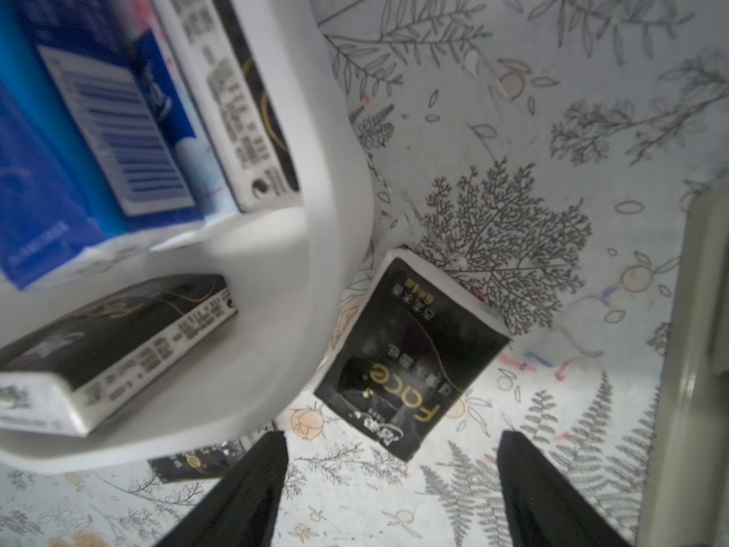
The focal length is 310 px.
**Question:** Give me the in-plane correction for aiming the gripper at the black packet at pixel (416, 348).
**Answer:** 0.7cm right and 2.3cm up.

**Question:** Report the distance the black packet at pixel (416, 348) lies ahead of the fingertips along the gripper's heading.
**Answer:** Around 1.7cm.

